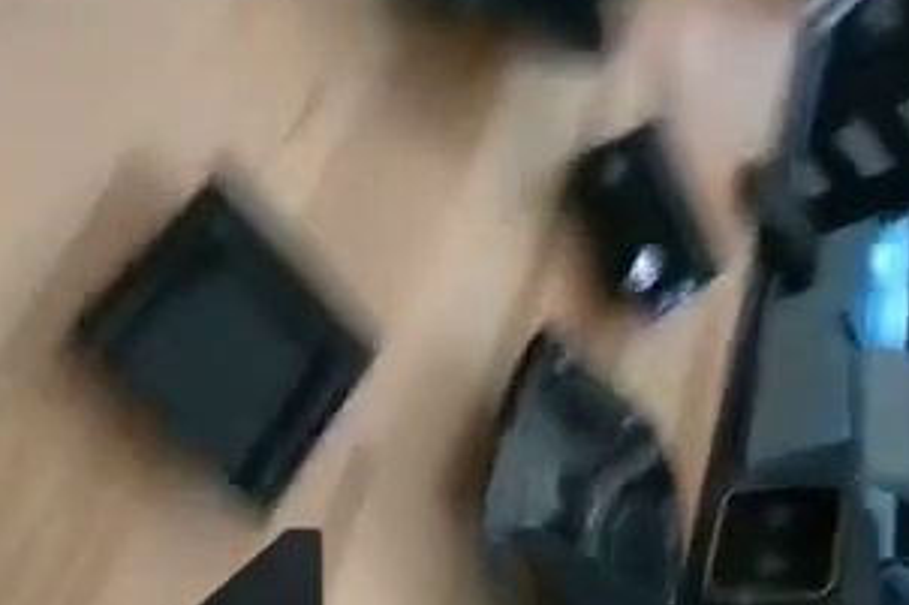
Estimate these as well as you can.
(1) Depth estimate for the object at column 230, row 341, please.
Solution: 23.1 centimeters
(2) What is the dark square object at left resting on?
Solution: A light wooden surface
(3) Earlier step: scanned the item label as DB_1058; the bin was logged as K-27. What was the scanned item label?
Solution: The scanned item label was DB_1058.
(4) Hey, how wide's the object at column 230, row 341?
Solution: 6.1 centimeters
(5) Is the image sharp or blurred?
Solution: Blurred, as if by motion
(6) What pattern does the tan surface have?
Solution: Streaky wood grain
